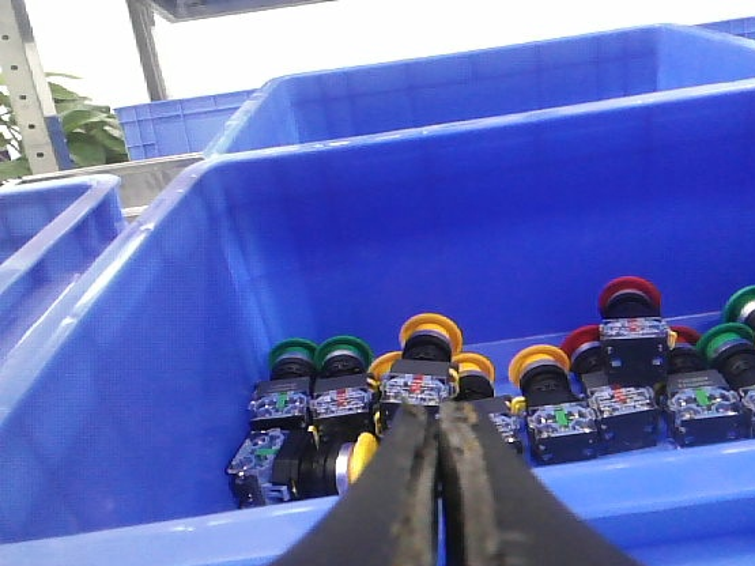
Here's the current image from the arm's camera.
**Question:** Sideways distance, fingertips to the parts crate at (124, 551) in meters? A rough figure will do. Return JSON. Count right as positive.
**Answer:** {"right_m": -0.07}

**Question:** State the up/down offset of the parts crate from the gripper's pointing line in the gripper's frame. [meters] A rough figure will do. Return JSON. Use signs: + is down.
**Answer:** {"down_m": 0.04}

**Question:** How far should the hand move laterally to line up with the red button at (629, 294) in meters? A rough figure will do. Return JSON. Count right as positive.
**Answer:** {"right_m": 0.12}

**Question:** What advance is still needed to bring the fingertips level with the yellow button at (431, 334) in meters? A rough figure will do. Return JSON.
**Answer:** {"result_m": 0.26}

